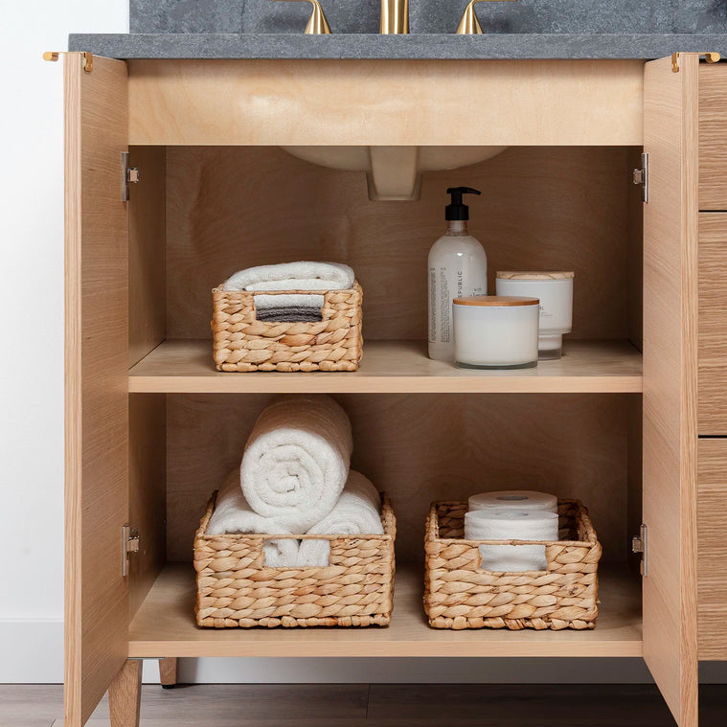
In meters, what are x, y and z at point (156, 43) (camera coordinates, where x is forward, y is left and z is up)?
(1.21, 0.23, 0.36)

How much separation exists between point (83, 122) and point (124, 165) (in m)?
0.17

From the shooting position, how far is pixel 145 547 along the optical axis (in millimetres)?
1487

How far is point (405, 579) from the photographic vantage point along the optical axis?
158 cm

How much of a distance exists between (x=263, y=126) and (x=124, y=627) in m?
0.62

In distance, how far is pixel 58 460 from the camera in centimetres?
171

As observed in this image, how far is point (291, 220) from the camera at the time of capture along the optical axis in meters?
1.67

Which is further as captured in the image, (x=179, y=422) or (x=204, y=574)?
(x=179, y=422)

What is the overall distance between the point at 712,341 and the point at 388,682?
84cm

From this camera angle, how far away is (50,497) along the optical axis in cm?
172

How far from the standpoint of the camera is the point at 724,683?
1707 mm

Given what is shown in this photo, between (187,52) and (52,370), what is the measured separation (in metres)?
0.67

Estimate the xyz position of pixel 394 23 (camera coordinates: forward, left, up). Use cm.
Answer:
(151, -4, 47)

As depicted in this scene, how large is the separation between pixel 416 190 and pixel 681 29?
1.60 feet

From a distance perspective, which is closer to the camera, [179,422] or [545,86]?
[545,86]

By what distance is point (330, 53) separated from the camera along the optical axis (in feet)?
3.97

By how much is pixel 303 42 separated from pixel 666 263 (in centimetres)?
47

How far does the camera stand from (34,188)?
1.67 meters

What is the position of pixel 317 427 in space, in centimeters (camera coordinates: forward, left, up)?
(140, 6, -8)

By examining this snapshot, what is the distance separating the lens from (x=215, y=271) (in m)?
1.67

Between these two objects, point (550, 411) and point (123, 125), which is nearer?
point (123, 125)
